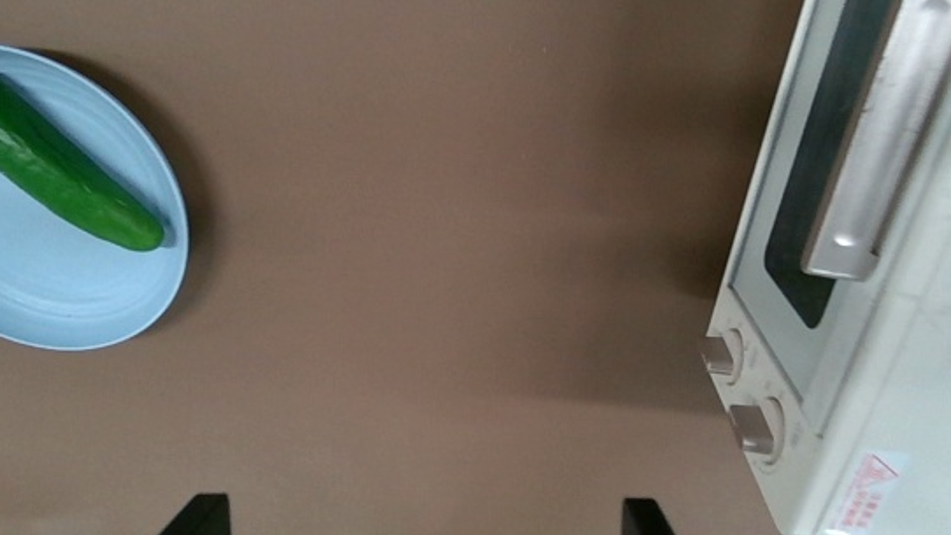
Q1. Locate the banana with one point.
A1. I don't see any banana in this image.

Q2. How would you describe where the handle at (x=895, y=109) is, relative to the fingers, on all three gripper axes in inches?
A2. You'd move 6.7 inches to the right, 4.0 inches up and 4.8 inches forward.

